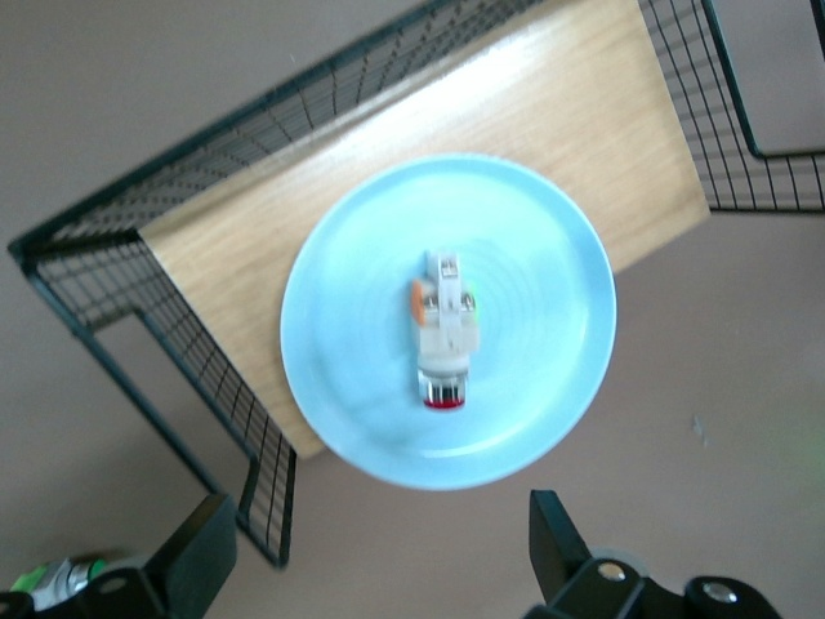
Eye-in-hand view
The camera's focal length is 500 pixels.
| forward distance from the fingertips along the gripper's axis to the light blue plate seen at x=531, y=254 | 13.2 cm |
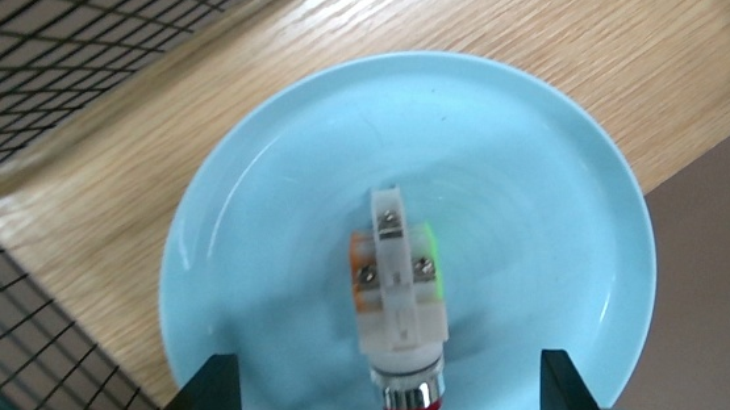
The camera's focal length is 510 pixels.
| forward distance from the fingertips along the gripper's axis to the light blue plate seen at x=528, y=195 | 4.9 cm |
